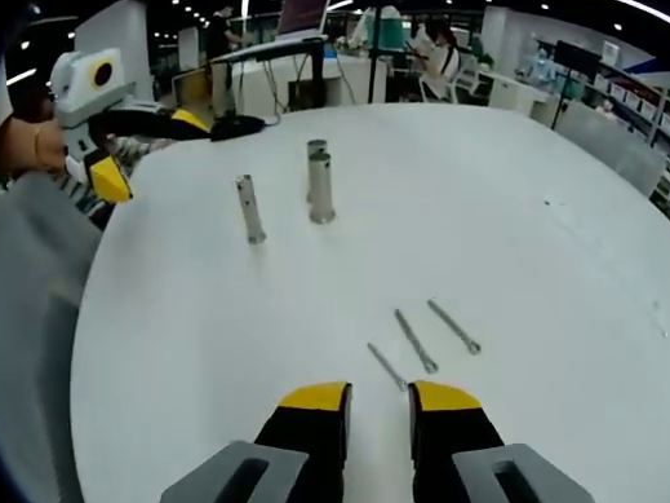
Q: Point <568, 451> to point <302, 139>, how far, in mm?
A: 513 millimetres
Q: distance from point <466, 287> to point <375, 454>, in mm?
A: 144 millimetres
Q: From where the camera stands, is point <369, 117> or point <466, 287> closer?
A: point <466, 287>
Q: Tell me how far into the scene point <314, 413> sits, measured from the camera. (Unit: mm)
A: 81 millimetres
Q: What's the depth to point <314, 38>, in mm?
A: 501 millimetres
